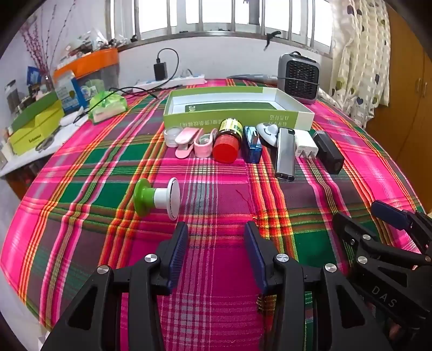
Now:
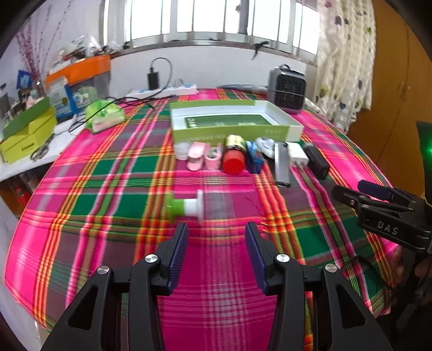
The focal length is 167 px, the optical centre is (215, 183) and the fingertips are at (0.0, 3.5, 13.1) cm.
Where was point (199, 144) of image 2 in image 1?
[191, 130]
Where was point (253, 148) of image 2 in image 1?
[250, 132]
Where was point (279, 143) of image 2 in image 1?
[283, 129]
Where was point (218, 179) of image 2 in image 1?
[206, 168]
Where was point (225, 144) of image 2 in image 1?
[219, 129]
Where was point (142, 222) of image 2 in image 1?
[117, 212]
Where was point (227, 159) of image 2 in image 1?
[217, 145]
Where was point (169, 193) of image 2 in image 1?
[141, 182]
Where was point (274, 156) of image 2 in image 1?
[277, 143]
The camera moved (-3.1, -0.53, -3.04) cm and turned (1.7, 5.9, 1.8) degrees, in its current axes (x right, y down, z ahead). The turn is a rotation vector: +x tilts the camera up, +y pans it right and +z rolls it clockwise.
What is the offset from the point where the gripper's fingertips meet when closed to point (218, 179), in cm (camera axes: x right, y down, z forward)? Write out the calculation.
In image 1: (206, 168)
Lens distortion: small
Without the rotation = (206, 168) rotated by (-1.7, -5.9, -1.8) degrees = (188, 173)
Shift in x = 188 - 218 = -30 px
Pixels from centre = 188 - 215 = -27 px
Depth = (focal length * move right - pixels from centre * move ahead) / shift = (167 * (-3.1) - (-27) * (-3.04)) / (-30) = (-517.7 - 82.08) / (-30) = -599.78 / (-30) = 20.0 cm
Right of the camera = (x - centre x) * depth / focal length = (218 - 215) * 20.0 / 167 = 0.4 cm
Down from the camera = (y - centre y) * depth / focal length = (179 - 183) * 20.0 / 167 = -0.5 cm
Offset = (right, down, depth) - fingertips = (0.4, -0.5, 20.0) - (0.0, 3.5, 13.1) = (0.4, -4.0, 6.9) cm
Between the fingers? no
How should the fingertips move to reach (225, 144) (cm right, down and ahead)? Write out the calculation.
In image 1: (219, 129)
Lens distortion: small
Without the rotation = (219, 129) rotated by (-1.7, -5.9, -1.8) degrees = (200, 134)
Shift in x = 200 - 225 = -25 px
Pixels from centre = 200 - 215 = -15 px
Depth = (focal length * move right - pixels from centre * move ahead) / shift = (167 * (-3.1) - (-15) * (-3.04)) / (-25) = (-517.7 - 45.6) / (-25) = -563.3 / (-25) = 22.5 cm
Right of the camera = (x - centre x) * depth / focal length = (225 - 215) * 22.5 / 167 = 1.3 cm
Down from the camera = (y - centre y) * depth / focal length = (144 - 183) * 22.5 / 167 = -5.3 cm
Offset = (right, down, depth) - fingertips = (1.3, -5.3, 22.5) - (0.0, 3.5, 13.1) = (1.3, -8.8, 9.4) cm
Between the fingers? no
